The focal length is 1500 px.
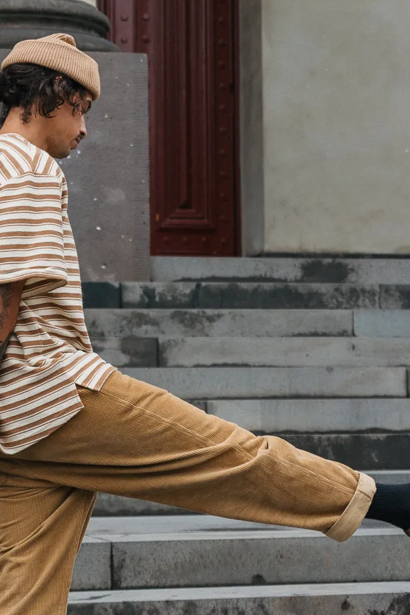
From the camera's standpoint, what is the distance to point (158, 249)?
36.4 feet

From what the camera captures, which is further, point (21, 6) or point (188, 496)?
point (21, 6)

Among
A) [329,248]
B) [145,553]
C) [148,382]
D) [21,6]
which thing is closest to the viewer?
[145,553]

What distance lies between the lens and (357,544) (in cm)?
495

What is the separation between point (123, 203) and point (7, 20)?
3.70 ft

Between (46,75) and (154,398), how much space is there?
778 millimetres

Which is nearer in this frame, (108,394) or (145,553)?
(108,394)

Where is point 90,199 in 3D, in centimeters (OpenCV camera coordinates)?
(-61, -57, 793)

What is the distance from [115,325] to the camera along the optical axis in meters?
6.96

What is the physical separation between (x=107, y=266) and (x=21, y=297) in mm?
4652

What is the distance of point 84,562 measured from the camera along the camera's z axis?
4676 mm

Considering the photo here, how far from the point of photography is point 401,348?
7.13 metres

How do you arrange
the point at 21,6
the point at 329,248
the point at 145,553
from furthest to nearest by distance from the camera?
1. the point at 329,248
2. the point at 21,6
3. the point at 145,553

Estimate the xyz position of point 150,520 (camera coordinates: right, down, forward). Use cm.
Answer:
(-20, 79, 550)

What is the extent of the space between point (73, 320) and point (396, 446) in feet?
10.5

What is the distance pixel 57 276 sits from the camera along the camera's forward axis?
323 cm

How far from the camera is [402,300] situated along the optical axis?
782 cm

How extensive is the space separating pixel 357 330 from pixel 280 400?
122cm

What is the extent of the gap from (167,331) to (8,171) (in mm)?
3809

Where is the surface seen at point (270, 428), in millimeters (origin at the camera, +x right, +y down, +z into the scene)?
(275, 509, 6321)

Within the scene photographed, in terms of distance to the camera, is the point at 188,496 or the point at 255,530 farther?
the point at 255,530

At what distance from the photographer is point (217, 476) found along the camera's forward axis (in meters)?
3.34

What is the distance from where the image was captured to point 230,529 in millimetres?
5215
